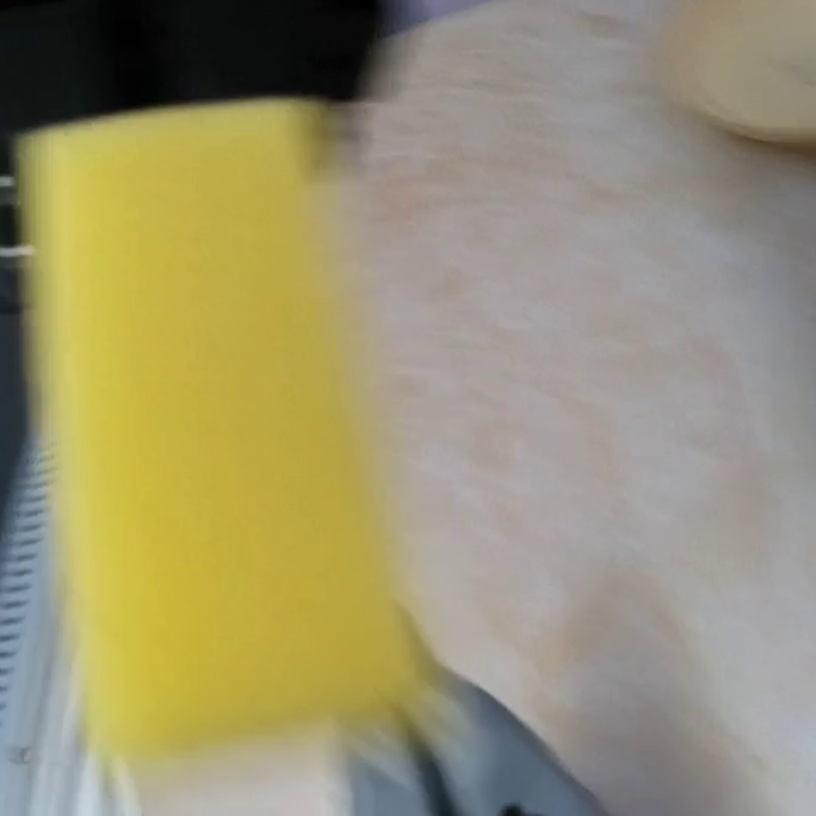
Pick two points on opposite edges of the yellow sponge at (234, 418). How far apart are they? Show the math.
Actual span: about 2.6 cm
Endpoints: (56, 450), (356, 398)
Apparent span = sqrt((356 - 56)^2 + (450 - 398)^2) = 304 px
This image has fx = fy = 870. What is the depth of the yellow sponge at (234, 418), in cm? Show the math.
Distance = focal length * actual span / apparent span = 870 * 2.6 / 304 = 7.4 cm
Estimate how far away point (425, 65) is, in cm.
65.7
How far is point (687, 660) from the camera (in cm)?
31.8
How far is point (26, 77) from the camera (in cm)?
10.8
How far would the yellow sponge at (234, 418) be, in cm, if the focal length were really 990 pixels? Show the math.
Distance = focal length * actual span / apparent span = 990 * 2.6 / 304 = 8.5 cm
